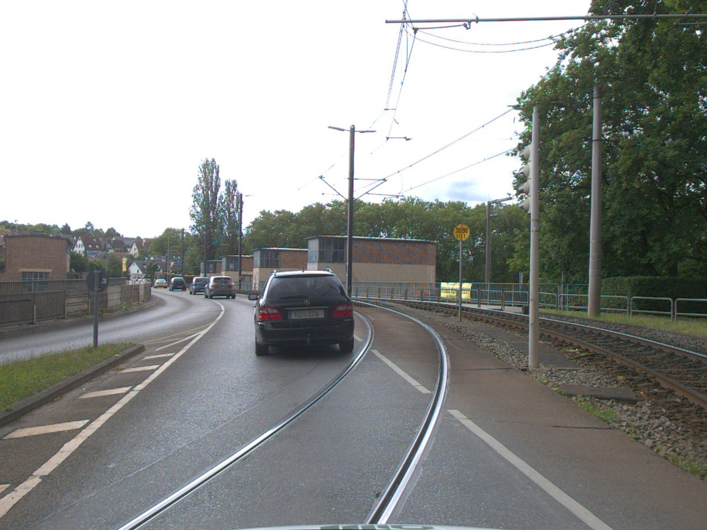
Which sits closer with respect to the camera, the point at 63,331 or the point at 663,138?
the point at 63,331

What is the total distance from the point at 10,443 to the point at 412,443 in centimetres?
378

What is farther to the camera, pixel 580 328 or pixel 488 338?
pixel 580 328

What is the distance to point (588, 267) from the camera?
33769 mm

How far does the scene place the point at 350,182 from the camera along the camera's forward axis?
40523 mm

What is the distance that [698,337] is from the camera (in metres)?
17.1

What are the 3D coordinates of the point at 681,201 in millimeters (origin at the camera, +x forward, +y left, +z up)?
(32522, -14794, 2746)

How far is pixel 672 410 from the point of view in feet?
28.5

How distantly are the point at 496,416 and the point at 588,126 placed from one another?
25.5m

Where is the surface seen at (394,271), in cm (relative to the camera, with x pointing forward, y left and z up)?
(7367, -422, -63)

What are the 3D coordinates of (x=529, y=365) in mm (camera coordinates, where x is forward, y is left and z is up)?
(12371, -3030, -1654)

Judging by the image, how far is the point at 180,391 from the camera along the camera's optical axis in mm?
9564

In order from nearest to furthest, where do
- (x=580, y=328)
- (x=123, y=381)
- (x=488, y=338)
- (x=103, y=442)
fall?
(x=103, y=442) → (x=123, y=381) → (x=488, y=338) → (x=580, y=328)

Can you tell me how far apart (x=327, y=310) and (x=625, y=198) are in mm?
21055

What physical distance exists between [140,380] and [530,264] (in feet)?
88.1

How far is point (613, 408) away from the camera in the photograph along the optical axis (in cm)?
829

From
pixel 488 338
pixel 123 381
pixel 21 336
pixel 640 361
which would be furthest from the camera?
pixel 21 336

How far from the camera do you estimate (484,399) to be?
27.9 ft

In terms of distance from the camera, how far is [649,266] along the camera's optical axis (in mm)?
31621

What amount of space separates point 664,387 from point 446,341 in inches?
219

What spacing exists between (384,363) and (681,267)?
25.3 m

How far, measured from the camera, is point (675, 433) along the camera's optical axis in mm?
7289

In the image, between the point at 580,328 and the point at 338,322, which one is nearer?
the point at 338,322
